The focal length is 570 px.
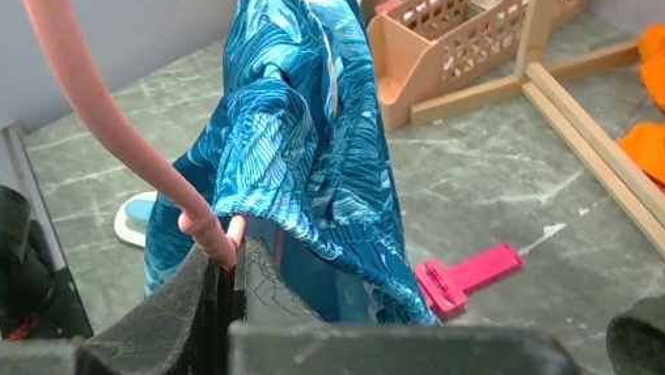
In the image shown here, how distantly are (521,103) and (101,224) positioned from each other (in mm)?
492

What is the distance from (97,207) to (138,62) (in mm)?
253

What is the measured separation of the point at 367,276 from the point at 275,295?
8.1 cm

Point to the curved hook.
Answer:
(67,63)

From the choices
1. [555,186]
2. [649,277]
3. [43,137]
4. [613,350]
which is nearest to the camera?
[613,350]

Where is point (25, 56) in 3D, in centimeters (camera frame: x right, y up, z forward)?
(-39.4, 16.8, 68.0)

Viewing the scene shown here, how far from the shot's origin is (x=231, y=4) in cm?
81.4

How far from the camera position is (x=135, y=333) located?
0.256ft

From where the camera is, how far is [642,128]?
586mm

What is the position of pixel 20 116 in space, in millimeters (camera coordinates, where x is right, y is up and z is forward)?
(-426, 96, 724)

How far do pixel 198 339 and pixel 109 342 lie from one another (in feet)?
0.039

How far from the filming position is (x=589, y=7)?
2.506ft

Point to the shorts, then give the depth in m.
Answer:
(299, 122), 0.181 m

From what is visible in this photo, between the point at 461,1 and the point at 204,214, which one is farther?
the point at 461,1

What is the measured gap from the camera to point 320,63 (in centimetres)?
20.6

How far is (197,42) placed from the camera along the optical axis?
2.684ft

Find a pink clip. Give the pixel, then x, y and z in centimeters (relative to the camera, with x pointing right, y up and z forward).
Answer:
(469, 273), at (12.0, -7.7, 52.9)

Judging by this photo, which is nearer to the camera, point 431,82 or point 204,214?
point 204,214

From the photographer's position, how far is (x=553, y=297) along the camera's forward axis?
1.695 ft

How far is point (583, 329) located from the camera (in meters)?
0.497
